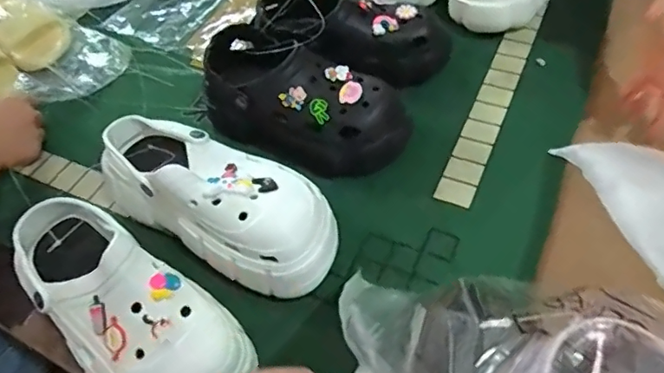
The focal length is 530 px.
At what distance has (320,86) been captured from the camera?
0.558m

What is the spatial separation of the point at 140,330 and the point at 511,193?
0.378m

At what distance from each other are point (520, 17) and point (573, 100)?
132 mm

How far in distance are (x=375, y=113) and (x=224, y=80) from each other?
178 millimetres

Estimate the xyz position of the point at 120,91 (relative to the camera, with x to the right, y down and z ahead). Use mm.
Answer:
(-278, -125, 695)

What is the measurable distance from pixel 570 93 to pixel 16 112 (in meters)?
0.642

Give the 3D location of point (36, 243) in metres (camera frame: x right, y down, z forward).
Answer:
(-0.272, 0.052, 0.487)

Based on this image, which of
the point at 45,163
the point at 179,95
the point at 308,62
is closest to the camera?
the point at 308,62

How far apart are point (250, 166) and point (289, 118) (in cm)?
7.7

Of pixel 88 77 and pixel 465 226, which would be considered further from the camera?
pixel 88 77

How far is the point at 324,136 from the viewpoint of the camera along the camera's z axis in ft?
1.861

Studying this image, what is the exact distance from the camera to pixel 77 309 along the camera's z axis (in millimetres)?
429

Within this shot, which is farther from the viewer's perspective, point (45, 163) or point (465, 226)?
point (45, 163)

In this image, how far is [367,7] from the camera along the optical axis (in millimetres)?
621

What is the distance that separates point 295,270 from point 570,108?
38.2 centimetres

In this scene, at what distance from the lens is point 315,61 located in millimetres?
562

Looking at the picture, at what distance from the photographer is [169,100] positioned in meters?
0.694

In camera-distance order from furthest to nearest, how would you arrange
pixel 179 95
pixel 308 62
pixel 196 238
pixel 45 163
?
pixel 179 95 > pixel 45 163 > pixel 308 62 > pixel 196 238

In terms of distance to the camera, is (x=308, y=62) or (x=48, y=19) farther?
(x=48, y=19)

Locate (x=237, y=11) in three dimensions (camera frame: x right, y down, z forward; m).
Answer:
(-0.141, -0.259, 0.784)

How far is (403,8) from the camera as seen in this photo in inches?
24.56

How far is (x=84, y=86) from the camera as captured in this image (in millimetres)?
700

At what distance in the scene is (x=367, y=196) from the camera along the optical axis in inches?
22.41
